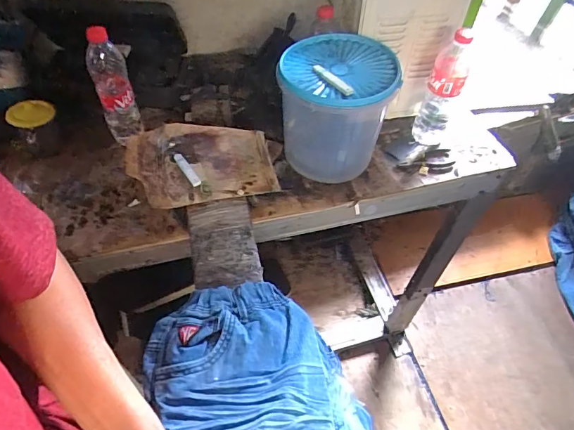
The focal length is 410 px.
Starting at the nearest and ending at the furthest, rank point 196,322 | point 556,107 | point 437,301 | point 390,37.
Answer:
1. point 196,322
2. point 390,37
3. point 437,301
4. point 556,107

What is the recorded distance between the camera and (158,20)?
0.78 m

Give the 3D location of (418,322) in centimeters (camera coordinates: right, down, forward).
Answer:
(46.5, 38.0, 145.2)

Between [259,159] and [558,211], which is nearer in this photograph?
[259,159]

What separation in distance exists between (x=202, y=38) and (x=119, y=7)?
0.26m

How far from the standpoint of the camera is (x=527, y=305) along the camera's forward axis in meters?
1.56

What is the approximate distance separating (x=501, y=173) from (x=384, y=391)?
0.84 metres

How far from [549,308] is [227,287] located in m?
1.51

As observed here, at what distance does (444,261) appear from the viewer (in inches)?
43.19

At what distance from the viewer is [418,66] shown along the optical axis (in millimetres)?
798

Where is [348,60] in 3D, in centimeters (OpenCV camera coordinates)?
(10.2, -25.7, 67.6)

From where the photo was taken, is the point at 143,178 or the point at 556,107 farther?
the point at 556,107

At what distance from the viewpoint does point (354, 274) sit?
1.53m

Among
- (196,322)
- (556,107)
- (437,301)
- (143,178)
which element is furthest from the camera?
(556,107)

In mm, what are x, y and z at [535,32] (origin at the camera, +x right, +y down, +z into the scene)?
(1155, -848, 1898)

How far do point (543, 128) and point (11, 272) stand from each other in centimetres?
186.1

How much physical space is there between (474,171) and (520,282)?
3.442 ft

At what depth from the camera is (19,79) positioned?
31.54 inches

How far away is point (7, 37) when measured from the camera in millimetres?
797

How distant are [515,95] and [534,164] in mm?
299

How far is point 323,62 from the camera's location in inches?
26.35

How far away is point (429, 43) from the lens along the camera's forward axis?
0.76 meters
